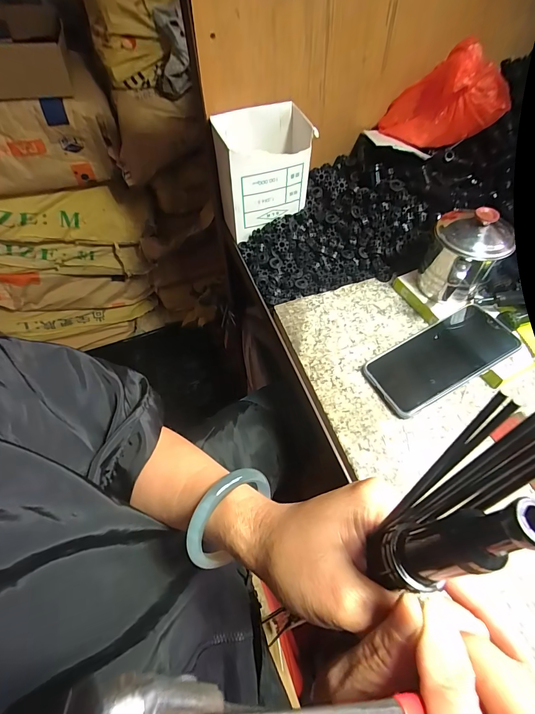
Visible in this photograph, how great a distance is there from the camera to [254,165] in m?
0.430

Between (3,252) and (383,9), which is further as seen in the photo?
(3,252)

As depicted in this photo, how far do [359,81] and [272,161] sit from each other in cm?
18.8

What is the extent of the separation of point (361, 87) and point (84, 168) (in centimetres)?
66.5

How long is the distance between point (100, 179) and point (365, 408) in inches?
34.53

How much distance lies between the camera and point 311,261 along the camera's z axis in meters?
0.493

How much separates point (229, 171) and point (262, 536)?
0.416m

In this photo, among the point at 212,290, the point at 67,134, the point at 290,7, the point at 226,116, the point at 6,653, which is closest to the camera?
the point at 6,653

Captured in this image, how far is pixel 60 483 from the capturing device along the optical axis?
0.627 ft

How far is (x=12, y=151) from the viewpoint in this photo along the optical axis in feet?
2.399

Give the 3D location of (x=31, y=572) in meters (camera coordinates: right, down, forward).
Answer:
(-0.119, 0.109, 0.169)

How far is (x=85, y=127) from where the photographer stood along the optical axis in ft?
2.421

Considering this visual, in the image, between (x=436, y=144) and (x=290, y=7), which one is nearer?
(x=290, y=7)

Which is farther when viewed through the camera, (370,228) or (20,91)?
(20,91)

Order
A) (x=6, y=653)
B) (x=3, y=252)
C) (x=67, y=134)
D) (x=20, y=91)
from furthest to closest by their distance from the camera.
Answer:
(x=3, y=252)
(x=67, y=134)
(x=20, y=91)
(x=6, y=653)

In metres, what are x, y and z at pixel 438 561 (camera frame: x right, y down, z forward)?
(0.060, 0.072, 0.117)

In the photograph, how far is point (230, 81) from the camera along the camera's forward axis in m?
0.432

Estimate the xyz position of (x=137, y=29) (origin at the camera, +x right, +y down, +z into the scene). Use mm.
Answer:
(-268, -675, 690)

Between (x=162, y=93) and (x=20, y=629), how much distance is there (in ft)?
3.236

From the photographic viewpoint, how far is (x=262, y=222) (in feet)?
1.670

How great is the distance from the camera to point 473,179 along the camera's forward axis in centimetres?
52.0

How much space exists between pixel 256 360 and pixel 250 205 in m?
0.447

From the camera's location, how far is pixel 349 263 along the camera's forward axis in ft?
1.598
